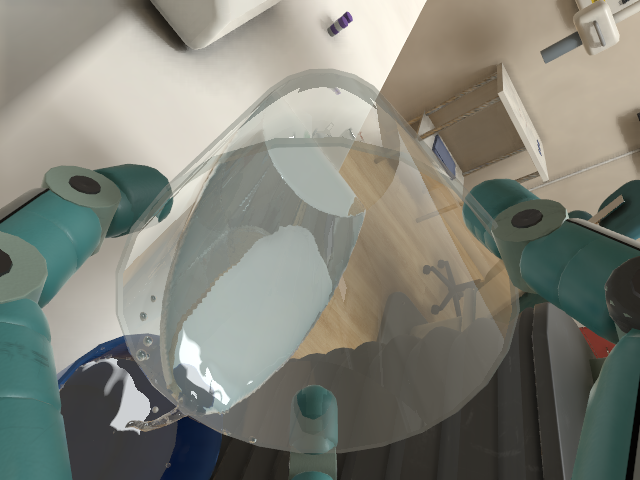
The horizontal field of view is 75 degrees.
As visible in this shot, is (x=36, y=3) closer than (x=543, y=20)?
Yes

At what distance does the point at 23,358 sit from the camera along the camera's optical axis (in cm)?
5.8

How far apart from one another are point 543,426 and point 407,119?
2.804 metres

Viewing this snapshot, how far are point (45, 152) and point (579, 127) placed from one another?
298.5 cm

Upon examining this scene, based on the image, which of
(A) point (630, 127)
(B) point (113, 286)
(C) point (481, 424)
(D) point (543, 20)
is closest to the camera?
(B) point (113, 286)

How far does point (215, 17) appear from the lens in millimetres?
301

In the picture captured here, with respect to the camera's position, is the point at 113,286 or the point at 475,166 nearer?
the point at 113,286

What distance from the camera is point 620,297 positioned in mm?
67

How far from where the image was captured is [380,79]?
63.9cm

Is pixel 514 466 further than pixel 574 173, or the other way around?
pixel 574 173

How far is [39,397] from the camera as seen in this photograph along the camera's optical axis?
0.057 meters

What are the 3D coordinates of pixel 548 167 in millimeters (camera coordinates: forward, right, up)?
(2777, 1520, 482)

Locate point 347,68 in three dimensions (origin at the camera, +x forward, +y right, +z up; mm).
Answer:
(560, 37, 230)

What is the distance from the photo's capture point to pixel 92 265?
0.741 ft

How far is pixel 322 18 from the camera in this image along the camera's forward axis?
1.806ft

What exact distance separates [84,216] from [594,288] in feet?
0.332

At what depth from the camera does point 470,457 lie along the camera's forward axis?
0.276 meters

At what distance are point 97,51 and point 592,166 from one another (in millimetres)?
3073

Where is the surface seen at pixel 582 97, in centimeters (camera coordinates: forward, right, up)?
(245.4, 154.3, 83.8)

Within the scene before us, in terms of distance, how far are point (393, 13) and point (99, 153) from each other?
0.726 metres

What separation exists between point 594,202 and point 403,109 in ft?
4.738

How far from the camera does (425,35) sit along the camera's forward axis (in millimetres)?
2493

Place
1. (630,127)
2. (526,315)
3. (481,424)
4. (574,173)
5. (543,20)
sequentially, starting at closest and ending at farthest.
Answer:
(481,424) < (526,315) < (543,20) < (630,127) < (574,173)
